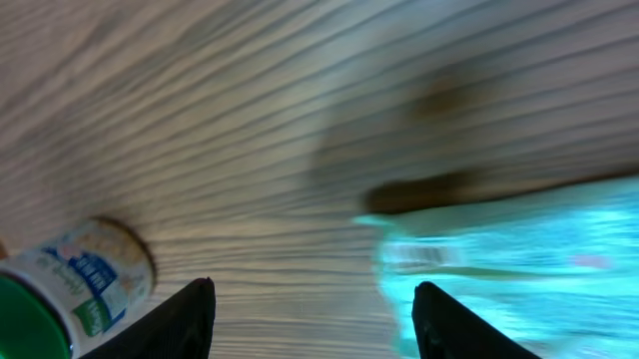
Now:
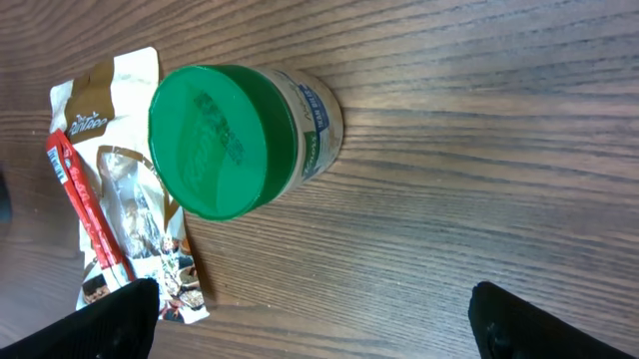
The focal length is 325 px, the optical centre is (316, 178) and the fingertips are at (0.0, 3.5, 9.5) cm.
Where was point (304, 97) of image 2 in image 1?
[72, 272]
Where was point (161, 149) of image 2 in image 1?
out of view
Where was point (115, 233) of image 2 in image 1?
out of view
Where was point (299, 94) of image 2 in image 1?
[65, 273]
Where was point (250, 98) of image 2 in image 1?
out of view
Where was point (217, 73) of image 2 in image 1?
out of view
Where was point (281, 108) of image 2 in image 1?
[29, 310]
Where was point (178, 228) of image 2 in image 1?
out of view
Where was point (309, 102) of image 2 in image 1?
[80, 273]
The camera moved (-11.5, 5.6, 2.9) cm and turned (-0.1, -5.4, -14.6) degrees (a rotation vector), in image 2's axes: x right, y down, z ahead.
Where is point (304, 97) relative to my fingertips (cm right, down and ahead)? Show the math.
In image 1: (72, 272)
Lens distortion: small
Corrected for the turn = (72, 272) rotated by (0.1, 5.4, 14.6) degrees = (102, 209)
Disparity in x = 102 - 304 = -202 px
Pixels from centre = 102 - 316 = -214 px
Depth = (focal length × move right - pixels from centre × move ahead) / disparity = (325 × (-11.5) - (-214) × 2.9) / (-202) = (-3737.5 - (-620.6)) / (-202) = -3116.9 / (-202) = 15.4 cm
Right of the camera = (x - centre x) × depth / focal length = (304 - 316) × 15.4 / 325 = -0.6 cm
Down from the camera = (y - centre y) × depth / focal length = (97 - 178) × 15.4 / 325 = -3.8 cm
From the fingertips = (right, down, depth) - fingertips = (-0.6, -3.8, 15.4) - (0.0, 3.5, 9.5) = (-0.6, -7.3, 5.9) cm
If I closed now, would that point be between the fingertips? no
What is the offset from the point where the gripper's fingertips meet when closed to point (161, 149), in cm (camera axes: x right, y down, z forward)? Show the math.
In image 1: out of view, so can't triangulate
Estimated depth ≈ 14.4 cm
Right of the camera = (x - centre x) × depth / focal length = (161 - 316) × 14.4 / 325 = -6.9 cm
Down from the camera = (y - centre y) × depth / focal length = (149 - 178) × 14.4 / 325 = -1.3 cm
From the fingertips = (right, down, depth) - fingertips = (-6.9, -1.3, 14.4) - (0.0, 3.5, 9.5) = (-6.9, -4.8, 4.9) cm
If I closed now, would that point be between the fingertips? no
